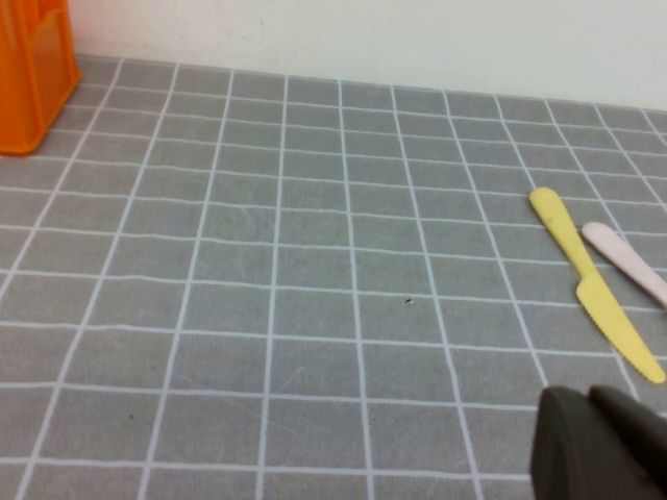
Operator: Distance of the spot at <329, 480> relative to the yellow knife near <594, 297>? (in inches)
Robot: roughly 8.4 in
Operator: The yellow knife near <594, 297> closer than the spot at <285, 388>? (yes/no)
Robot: no
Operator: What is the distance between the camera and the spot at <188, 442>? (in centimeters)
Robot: roughly 29.5 cm
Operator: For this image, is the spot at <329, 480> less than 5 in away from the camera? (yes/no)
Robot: no
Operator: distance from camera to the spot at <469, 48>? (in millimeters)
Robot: roughly 557 mm
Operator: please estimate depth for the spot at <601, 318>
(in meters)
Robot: roughly 0.390 m
